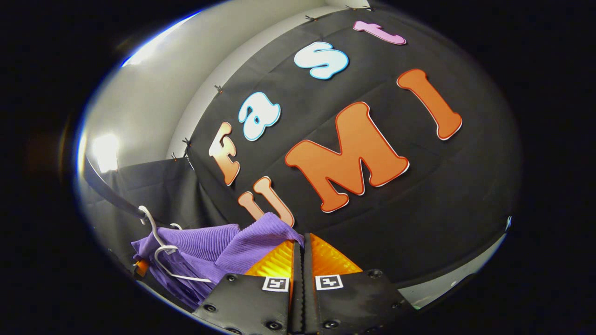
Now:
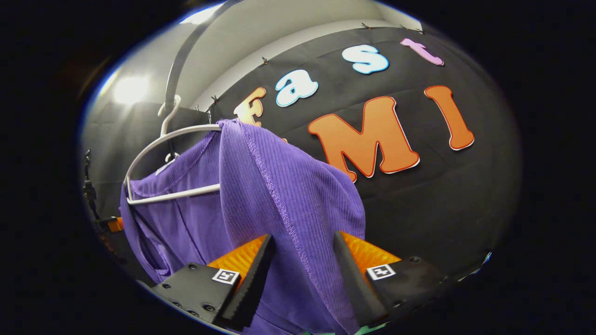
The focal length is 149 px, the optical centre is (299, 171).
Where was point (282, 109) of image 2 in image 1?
[253, 144]
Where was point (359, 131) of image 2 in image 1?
[338, 152]
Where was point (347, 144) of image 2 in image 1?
[329, 168]
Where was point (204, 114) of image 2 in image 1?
[183, 160]
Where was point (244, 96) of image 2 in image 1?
[212, 134]
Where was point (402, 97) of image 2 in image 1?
[375, 97]
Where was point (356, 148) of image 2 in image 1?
[339, 170]
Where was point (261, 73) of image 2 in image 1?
[220, 104]
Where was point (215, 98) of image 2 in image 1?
[187, 141]
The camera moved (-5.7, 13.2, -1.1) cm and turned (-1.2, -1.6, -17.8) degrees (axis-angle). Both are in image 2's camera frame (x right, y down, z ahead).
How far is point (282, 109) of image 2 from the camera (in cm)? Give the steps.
In image 1: (253, 144)
Lens distortion: too large to triangulate
Depth ≈ 69.1 cm
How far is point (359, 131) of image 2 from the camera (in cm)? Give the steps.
In image 1: (338, 152)
Lens distortion: too large to triangulate
Depth ≈ 52.4 cm
